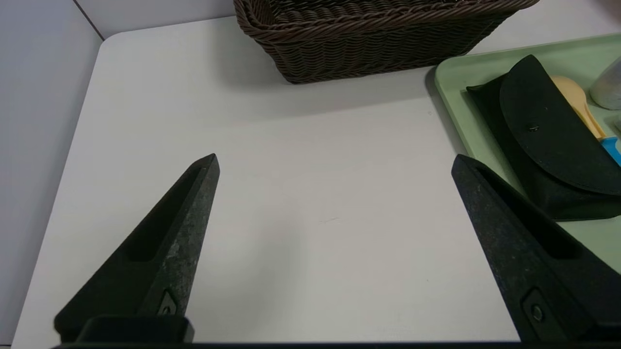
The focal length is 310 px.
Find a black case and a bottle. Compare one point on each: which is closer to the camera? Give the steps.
Black case: pixel (565, 168), depth ~ 26.3 cm
Bottle: pixel (611, 92), depth ~ 31.0 cm
Depths: 26.3 < 31.0
Closer to the camera: black case
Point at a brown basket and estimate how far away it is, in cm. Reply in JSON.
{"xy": [331, 39], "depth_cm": 29.2}
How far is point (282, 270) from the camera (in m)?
0.274
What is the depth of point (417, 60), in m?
0.364
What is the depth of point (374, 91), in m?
0.367
